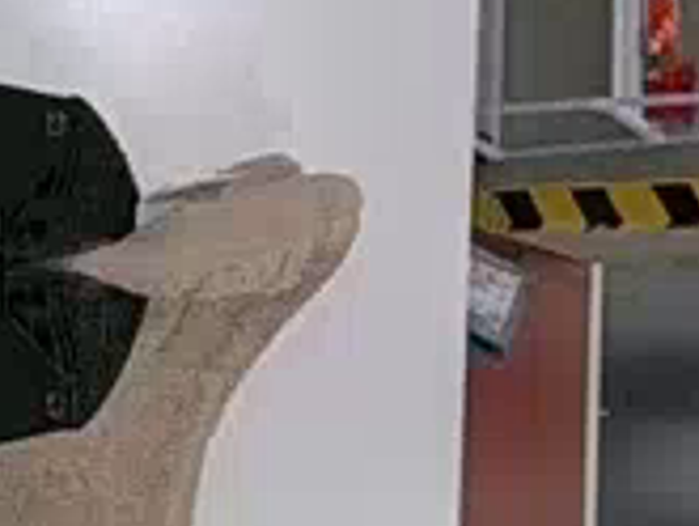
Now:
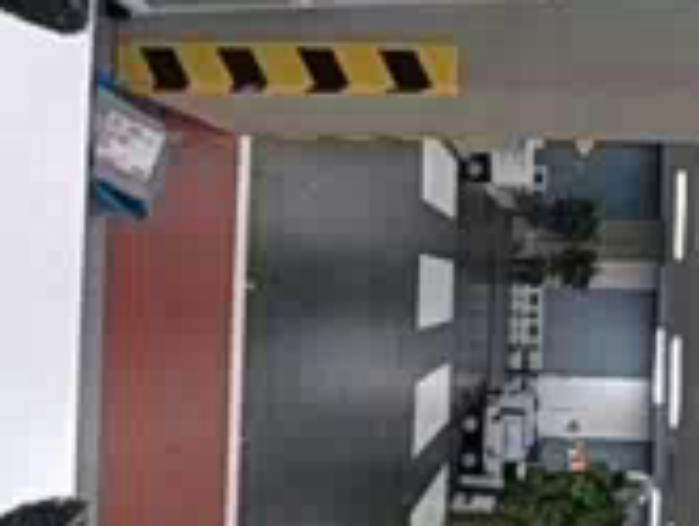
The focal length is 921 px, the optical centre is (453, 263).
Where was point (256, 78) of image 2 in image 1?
[610, 217]
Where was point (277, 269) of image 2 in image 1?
[629, 392]
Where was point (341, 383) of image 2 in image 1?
[697, 508]
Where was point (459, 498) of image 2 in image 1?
out of view
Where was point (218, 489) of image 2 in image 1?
out of view
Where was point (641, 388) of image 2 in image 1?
out of view
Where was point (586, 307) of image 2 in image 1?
out of view
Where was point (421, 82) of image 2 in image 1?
out of view
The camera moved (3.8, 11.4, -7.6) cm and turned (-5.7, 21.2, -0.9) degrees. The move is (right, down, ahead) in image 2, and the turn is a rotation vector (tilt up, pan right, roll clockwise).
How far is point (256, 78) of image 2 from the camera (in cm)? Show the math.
Match in image 1: (610, 217)
Lens distortion: small
Corrected for the turn = (610, 217) rotated by (5.7, -21.2, 0.9) degrees = (266, 123)
Shift in y = 123 - 78 = 45 px
Pixels from centre = 123 - 263 = -140 px
Depth = (focal length × move down - pixels from centre × move ahead) / shift = (921 × 11.4 - (-140) × (-7.6)) / 45 = (10499.4 - 1064) / 45 = 9435.4 / 45 = 209.7 cm
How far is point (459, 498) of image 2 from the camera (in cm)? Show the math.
Match in image 1: out of view, so can't triangulate
Estimated depth ≈ 898.1 cm
